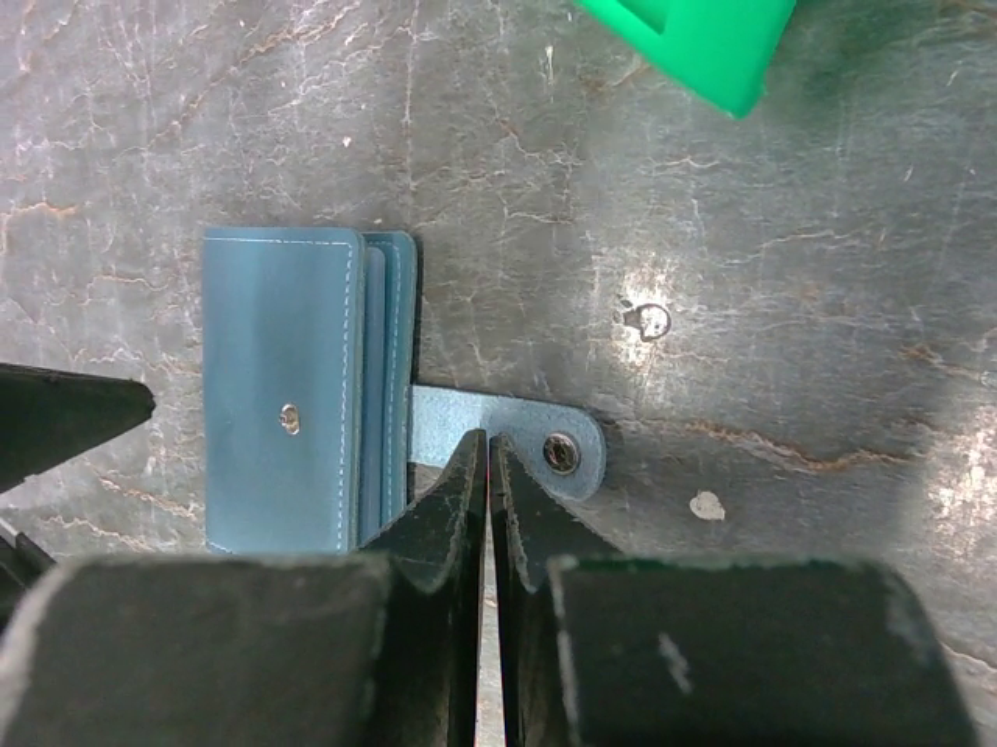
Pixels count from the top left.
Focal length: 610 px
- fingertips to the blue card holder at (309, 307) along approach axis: 0.04 m.
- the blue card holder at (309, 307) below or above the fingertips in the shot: Above.
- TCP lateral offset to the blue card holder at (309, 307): 0.05 m to the left.
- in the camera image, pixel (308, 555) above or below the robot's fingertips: Below.
